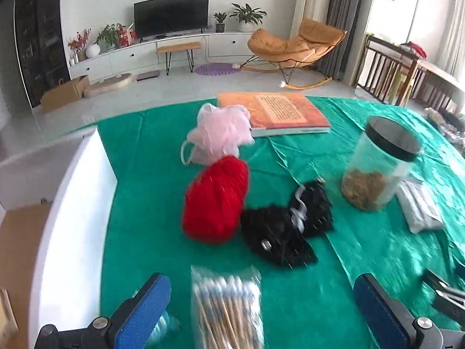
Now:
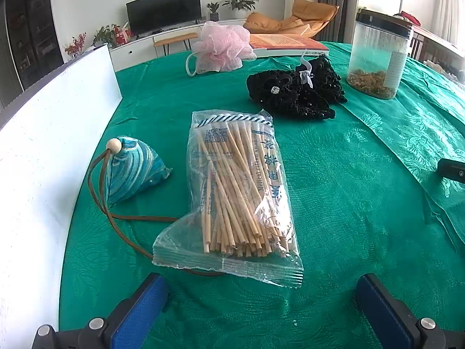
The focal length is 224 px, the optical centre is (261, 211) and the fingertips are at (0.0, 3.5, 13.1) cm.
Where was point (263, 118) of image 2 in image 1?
[252, 285]
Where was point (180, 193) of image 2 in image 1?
[188, 344]
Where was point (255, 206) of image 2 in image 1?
out of view
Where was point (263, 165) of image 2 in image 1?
[248, 343]
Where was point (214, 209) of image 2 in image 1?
out of view
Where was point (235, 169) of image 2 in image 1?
[229, 343]
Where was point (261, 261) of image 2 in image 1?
out of view
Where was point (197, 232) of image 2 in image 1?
out of view
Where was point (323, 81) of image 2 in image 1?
[315, 219]
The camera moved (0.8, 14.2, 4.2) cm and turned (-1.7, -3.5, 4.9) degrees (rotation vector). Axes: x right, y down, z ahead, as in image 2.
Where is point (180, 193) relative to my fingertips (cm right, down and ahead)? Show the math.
In image 1: (188, 344)
Lens distortion: too large to triangulate
Depth: about 15.1 cm
Right of the camera: about -5.7 cm
Down from the camera: about -1.3 cm
From the fingertips = (right, down, depth) - fingertips = (-5.7, -1.3, 15.1) - (0.0, 3.5, 13.1) = (-5.7, -4.8, 2.0) cm
If I closed now, would that point be between the fingertips? no
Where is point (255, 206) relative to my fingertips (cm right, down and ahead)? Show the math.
In image 1: out of view, so can't triangulate
Depth: about 12.1 cm
Right of the camera = (x - centre x) * depth / focal length = (255 - 261) * 12.1 / 224 = -0.3 cm
Down from the camera = (y - centre y) * depth / focal length = (206 - 211) * 12.1 / 224 = -0.3 cm
From the fingertips = (right, down, depth) - fingertips = (-0.3, -0.3, 12.1) - (0.0, 3.5, 13.1) = (-0.3, -3.8, -1.0) cm
If I closed now, would that point be between the fingertips? no
